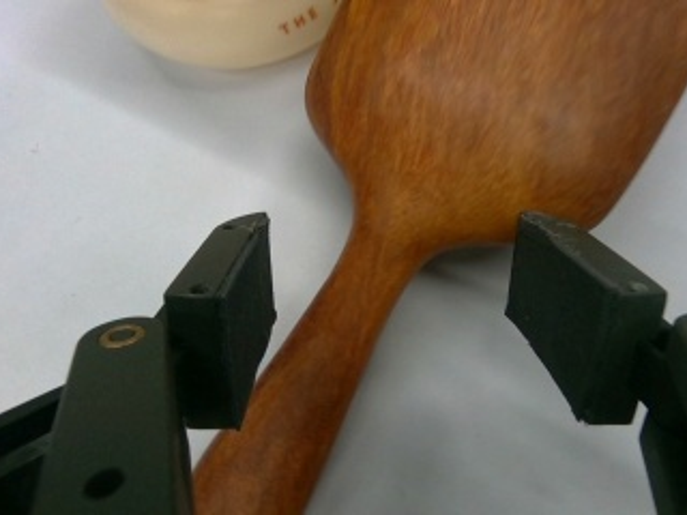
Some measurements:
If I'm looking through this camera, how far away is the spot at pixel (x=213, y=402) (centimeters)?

7.5

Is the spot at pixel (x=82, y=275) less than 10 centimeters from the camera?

No.

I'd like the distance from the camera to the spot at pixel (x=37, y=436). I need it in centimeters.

6.6

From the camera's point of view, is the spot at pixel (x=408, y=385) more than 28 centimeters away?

No.

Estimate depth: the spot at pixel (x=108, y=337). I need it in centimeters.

7.0

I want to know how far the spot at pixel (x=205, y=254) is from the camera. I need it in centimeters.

8.3

